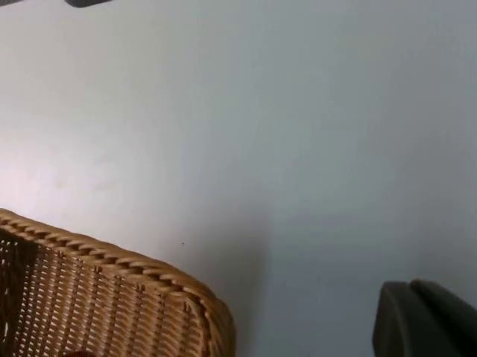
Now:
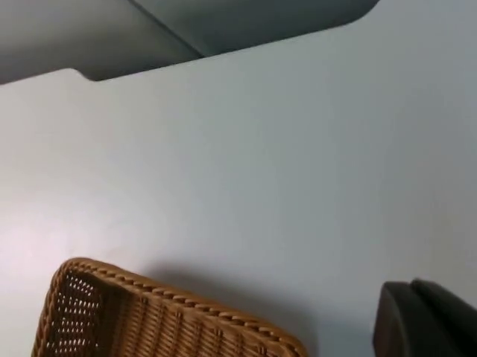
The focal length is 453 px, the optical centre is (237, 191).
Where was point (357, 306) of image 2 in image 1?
[349, 239]
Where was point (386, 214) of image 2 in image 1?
[383, 147]
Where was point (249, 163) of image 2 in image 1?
[242, 94]
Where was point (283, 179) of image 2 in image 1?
[278, 111]
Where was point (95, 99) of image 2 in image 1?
[79, 25]
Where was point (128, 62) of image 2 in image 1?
out of view
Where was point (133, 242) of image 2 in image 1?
[123, 177]
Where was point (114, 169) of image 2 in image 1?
[101, 102]
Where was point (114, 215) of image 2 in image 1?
[102, 149]
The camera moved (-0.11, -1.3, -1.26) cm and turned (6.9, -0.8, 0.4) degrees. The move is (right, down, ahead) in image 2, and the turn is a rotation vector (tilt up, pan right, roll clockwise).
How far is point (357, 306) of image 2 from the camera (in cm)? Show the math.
In image 1: (349, 239)
Lens distortion: small
With the camera's turn undone = (349, 239) rotated by (-6.9, 0.8, -0.4) degrees = (359, 295)
Parallax in y = 295 - 306 = -11 px
Pixels from centre = 295 - 191 = 104 px
Depth = (focal length * move down - pixels from centre * move ahead) / parallax = (453 * (-1.3) - 104 * (-1.26)) / (-11) = (-588.9 - (-131.04)) / (-11) = -457.86 / (-11) = 41.6 cm
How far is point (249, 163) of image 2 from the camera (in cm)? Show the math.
In image 1: (242, 94)
Lens distortion: small
With the camera's turn undone = (242, 94) rotated by (-6.9, 0.8, -0.4) degrees = (248, 150)
Parallax in y = 150 - 163 = -13 px
Pixels from centre = 150 - 191 = -41 px
Depth = (focal length * move down - pixels from centre * move ahead) / parallax = (453 * (-1.3) - (-41) * (-1.26)) / (-13) = (-588.9 - 51.66) / (-13) = -640.56 / (-13) = 49.3 cm
